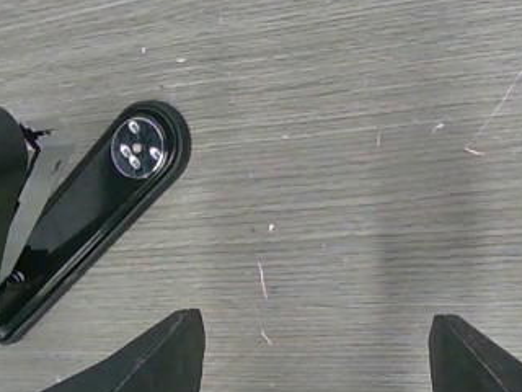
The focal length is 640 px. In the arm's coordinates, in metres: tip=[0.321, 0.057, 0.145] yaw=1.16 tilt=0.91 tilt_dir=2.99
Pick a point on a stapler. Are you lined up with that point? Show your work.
Stapler: at (12, 239)
Where the gripper would land if lowered vertically: (414, 290)
Offset right in the image ≈ -0.163 m
Offset up in the image ≈ 0.022 m
Image right, in the arm's axes = (cos(yaw), sin(yaw)) = (cos(1.16), sin(1.16)) = (0.399, 0.917)
Image up, in the arm's axes = (-sin(yaw), cos(yaw)) = (-0.917, 0.399)
Move = offset right · image right + offset up · image up = -0.163 · (0.399, 0.917) + 0.022 · (-0.917, 0.399) = (-0.085, -0.141) m
Target = tip + move = (0.321, 0.057) + (-0.085, -0.141) = (0.236, -0.084) m
Distance to move = √((-0.085)² + (-0.141)²) = 0.165 m
Lined up (within 0.02 m)? 0.165 ≥ 0.02, so no
